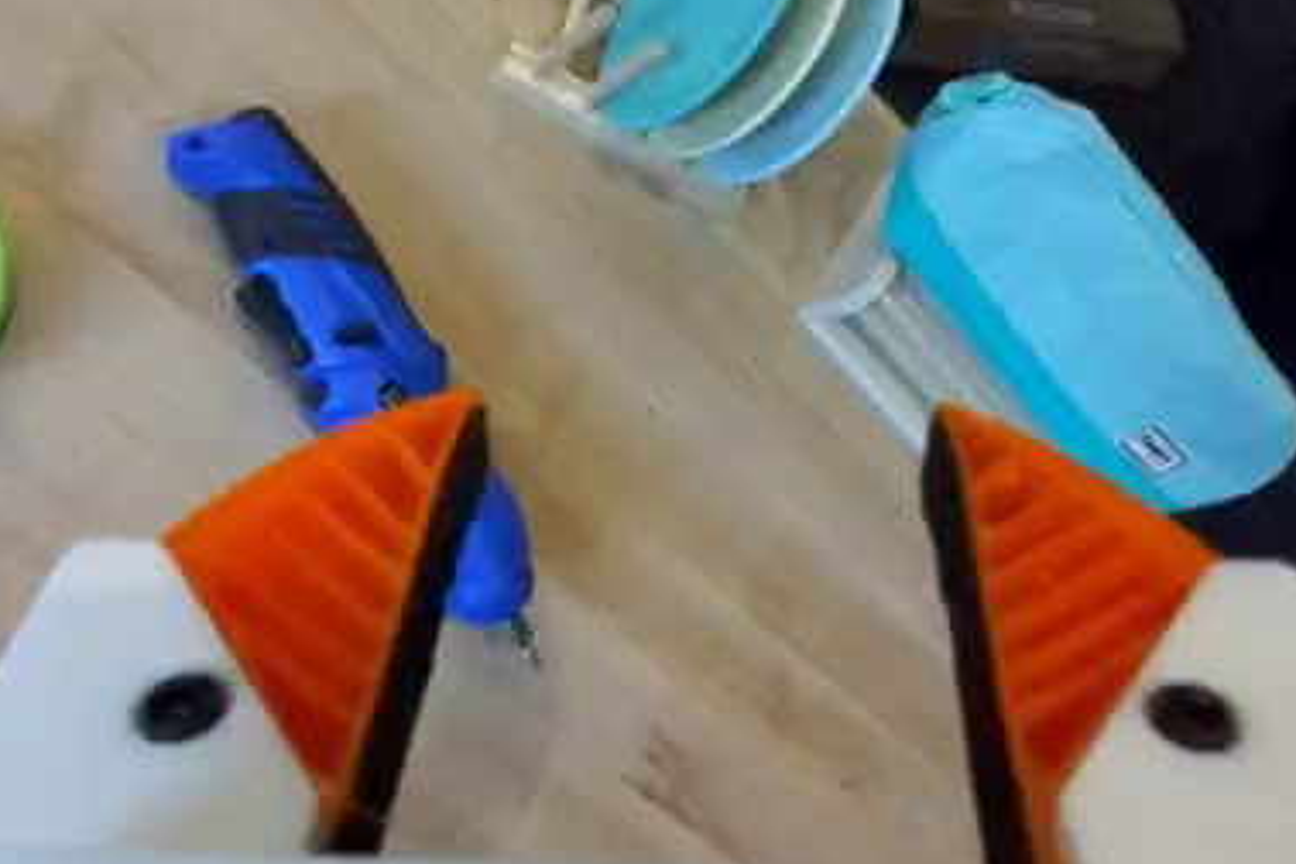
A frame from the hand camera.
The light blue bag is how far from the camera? 530 mm.
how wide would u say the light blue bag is 97 mm.
